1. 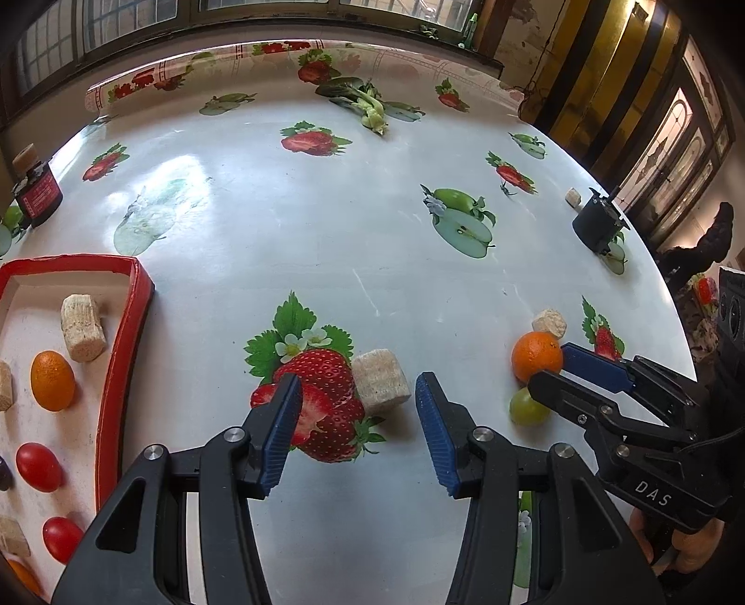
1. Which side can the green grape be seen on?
right
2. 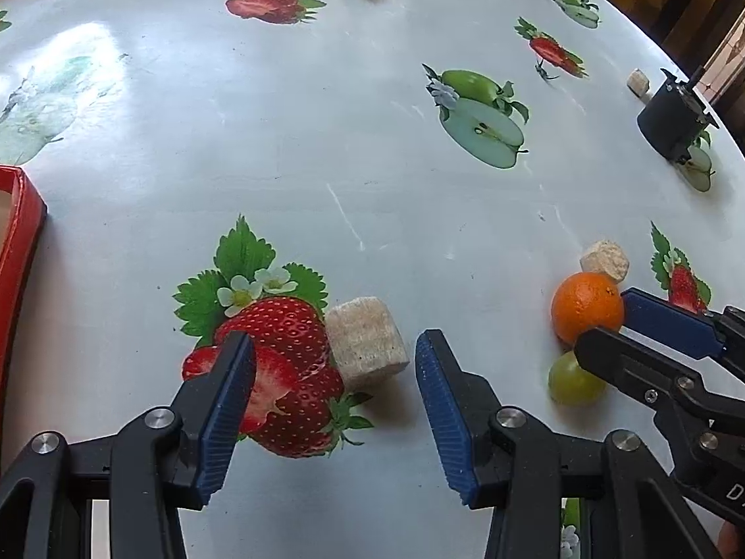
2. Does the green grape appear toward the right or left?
right
